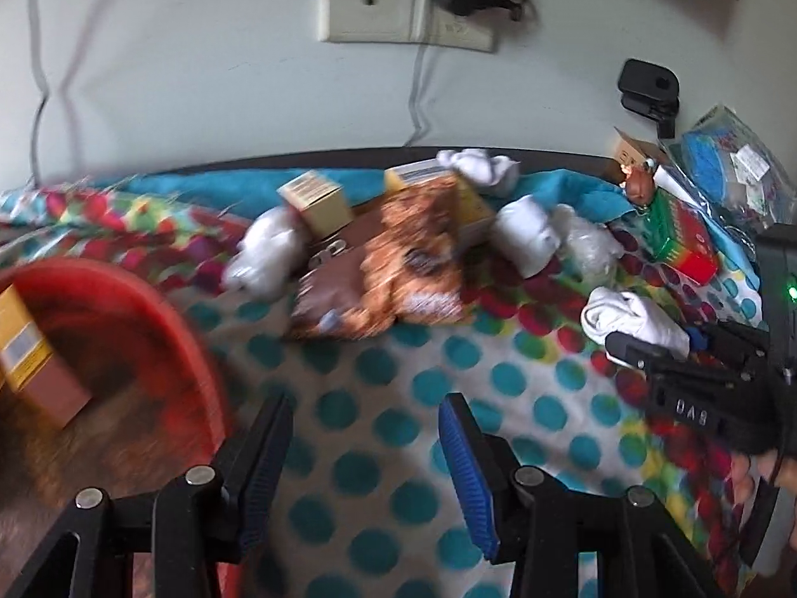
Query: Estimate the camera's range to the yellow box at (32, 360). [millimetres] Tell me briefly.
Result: The yellow box at (32, 360) sits 154 millimetres from the camera.
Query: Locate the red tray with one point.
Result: (181, 328)
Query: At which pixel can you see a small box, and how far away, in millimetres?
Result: (317, 201), 256 millimetres
